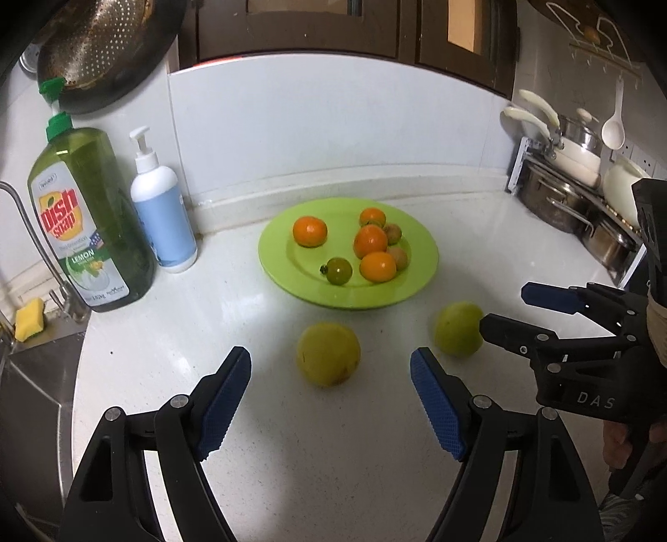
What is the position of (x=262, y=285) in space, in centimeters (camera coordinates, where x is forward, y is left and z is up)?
(27.6, 7.5, -0.3)

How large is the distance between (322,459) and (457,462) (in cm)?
10.4

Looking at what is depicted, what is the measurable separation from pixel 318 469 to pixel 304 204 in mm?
333

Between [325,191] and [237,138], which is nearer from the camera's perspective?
[237,138]

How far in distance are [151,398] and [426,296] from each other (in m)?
0.29

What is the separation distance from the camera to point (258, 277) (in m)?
0.28

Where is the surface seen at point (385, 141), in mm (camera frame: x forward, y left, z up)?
(369, -91, 232)

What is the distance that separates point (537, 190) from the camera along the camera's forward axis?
0.42 metres

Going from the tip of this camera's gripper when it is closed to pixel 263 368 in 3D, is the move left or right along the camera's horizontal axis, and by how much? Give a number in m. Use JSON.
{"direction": "left", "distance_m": 0.056}

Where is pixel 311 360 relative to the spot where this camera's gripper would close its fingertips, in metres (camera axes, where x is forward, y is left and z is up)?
(0.041, 0.013, -0.019)

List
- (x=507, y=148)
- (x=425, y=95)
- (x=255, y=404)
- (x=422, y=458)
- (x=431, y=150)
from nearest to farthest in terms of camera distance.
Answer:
(x=422, y=458)
(x=255, y=404)
(x=425, y=95)
(x=431, y=150)
(x=507, y=148)

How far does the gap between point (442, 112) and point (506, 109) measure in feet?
0.63

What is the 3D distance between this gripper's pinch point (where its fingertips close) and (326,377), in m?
0.05

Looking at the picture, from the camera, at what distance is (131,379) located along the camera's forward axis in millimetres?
180

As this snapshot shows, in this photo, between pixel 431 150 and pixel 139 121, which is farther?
pixel 431 150

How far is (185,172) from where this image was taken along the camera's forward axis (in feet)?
0.95

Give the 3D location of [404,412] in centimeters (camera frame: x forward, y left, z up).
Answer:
(17.7, -5.8, -10.2)

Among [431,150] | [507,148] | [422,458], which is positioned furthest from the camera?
[507,148]

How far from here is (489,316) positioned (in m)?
0.13

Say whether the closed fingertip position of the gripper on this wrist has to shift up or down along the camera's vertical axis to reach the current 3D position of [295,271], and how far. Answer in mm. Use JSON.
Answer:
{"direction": "up", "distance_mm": 47}

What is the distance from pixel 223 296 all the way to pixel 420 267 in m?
0.22

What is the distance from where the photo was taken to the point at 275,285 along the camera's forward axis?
27.6cm

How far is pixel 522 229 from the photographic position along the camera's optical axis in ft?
1.30

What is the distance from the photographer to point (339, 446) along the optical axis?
15.9 centimetres

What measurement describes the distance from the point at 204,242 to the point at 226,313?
0.484 feet

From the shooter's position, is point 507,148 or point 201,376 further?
point 507,148

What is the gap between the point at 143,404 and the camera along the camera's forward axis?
0.17m
